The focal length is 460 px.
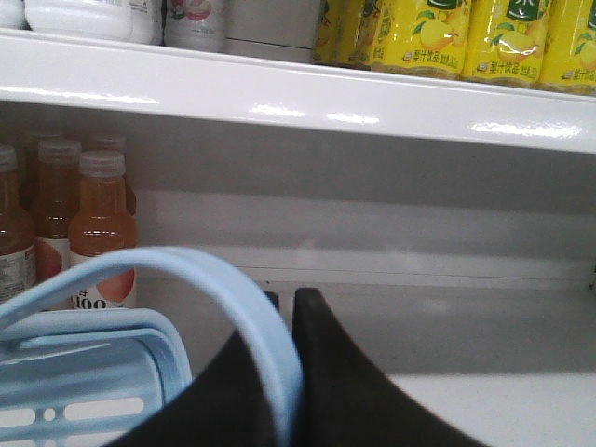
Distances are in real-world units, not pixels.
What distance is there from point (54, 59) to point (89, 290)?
0.301m

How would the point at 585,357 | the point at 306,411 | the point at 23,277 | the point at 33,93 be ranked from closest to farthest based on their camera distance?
the point at 306,411 < the point at 33,93 < the point at 23,277 < the point at 585,357

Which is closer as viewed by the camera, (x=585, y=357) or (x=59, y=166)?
(x=59, y=166)

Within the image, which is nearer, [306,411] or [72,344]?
[306,411]

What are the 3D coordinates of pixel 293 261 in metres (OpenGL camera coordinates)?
(0.012, -0.083, -0.659)

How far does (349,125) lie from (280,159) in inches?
14.77

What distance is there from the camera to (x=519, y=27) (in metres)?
0.286

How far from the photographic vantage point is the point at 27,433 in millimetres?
279

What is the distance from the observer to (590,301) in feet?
2.443

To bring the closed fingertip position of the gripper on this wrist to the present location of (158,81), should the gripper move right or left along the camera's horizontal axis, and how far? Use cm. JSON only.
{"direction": "left", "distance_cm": 6.0}

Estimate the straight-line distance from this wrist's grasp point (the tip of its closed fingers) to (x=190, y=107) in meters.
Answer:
0.136

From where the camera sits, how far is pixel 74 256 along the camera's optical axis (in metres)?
0.452

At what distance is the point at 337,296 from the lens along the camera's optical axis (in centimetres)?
64.2

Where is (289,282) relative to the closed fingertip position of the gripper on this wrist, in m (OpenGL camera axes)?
(0.005, -0.084, -0.543)

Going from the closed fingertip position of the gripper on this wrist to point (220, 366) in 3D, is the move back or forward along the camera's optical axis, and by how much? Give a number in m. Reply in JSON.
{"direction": "back", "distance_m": 0.041}

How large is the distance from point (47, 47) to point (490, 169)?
594 mm

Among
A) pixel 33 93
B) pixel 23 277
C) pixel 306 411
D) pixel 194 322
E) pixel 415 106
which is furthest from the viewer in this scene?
pixel 194 322

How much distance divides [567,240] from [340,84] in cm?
64.3

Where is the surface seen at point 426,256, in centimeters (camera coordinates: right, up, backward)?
(21.2, -7.9, -68.7)

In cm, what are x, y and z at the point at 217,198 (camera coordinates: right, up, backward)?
(-9.2, 0.7, -61.6)

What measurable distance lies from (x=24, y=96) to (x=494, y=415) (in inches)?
19.02

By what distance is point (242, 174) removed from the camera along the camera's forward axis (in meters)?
0.609

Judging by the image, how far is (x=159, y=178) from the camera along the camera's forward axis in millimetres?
595

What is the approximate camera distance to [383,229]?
0.661 m

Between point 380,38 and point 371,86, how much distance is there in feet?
0.374

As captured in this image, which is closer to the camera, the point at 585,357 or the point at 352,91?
the point at 352,91

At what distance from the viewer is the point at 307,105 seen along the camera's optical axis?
0.763ft
